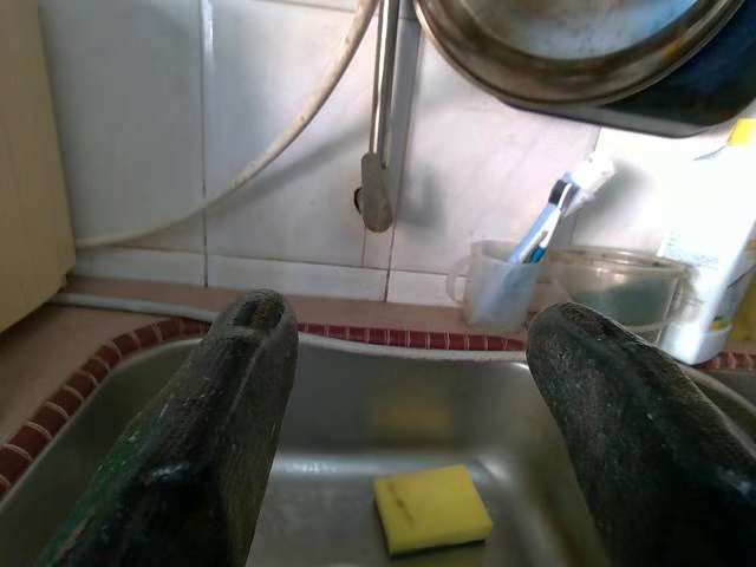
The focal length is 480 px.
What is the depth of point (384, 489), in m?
0.446
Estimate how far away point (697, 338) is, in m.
0.453
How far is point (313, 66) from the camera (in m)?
0.428
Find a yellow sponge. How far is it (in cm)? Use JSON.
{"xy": [429, 508], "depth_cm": 43.2}
